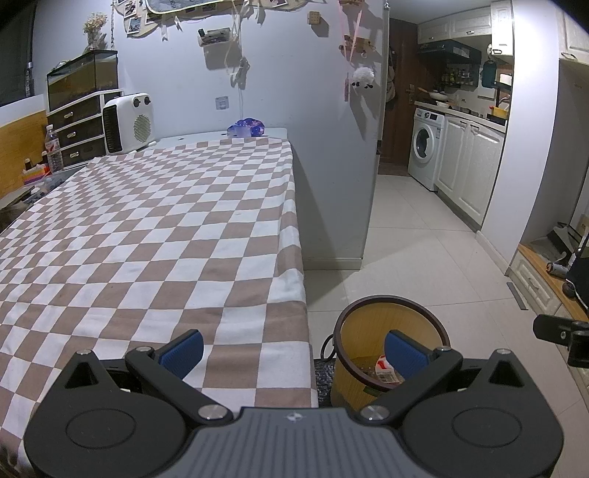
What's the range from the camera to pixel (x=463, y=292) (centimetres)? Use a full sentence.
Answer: Relative to the camera, pixel (x=463, y=292) sits at a depth of 133.1cm.
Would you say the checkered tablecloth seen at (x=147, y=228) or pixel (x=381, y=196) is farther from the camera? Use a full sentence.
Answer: Of the checkered tablecloth seen at (x=147, y=228) and pixel (x=381, y=196), the one sitting further away is pixel (x=381, y=196).
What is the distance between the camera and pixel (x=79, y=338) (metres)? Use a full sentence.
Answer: Looking through the camera, pixel (x=79, y=338) is about 0.195m away.
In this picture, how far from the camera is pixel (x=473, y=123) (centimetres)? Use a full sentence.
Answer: The estimated depth of pixel (x=473, y=123) from the camera is 159.6cm.
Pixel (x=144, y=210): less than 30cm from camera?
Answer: no
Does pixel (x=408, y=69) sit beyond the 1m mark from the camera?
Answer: yes
